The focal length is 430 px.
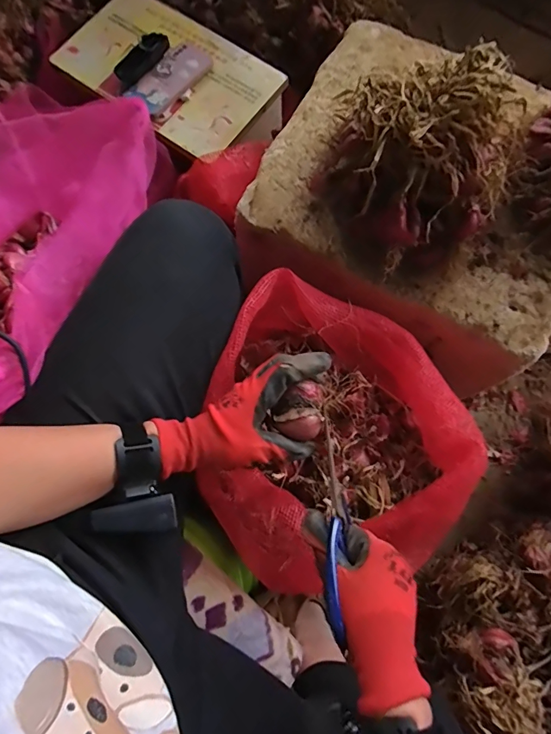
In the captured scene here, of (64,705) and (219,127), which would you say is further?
(219,127)

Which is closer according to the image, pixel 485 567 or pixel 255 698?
pixel 255 698

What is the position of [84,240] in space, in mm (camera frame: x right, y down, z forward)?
(-227, -150, 515)

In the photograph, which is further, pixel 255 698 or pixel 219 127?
pixel 219 127

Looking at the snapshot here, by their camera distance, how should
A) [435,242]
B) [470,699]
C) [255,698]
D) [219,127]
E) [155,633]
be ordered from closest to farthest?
[155,633]
[255,698]
[435,242]
[470,699]
[219,127]

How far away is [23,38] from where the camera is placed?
836 millimetres

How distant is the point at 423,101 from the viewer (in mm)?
439

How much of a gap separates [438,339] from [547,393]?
0.376 m

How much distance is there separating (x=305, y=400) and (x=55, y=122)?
18.02 inches

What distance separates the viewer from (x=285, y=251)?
625mm

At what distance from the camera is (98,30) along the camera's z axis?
2.666ft

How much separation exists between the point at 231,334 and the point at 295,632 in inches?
15.78

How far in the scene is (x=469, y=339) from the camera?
0.564 meters

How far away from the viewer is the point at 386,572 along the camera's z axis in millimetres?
348

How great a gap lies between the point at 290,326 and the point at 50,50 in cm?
77.9

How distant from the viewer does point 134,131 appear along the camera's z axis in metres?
0.478

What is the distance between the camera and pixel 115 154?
480 millimetres

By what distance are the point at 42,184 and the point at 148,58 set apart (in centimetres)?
39.5

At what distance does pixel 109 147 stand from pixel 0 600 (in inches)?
17.69

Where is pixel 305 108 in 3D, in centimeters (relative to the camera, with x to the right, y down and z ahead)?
(4.3, -37.2, 62.2)

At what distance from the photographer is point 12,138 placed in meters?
0.521

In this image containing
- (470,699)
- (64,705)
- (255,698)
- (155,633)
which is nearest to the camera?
(64,705)

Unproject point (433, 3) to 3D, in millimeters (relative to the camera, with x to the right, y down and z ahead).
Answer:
(372, -853, 1016)
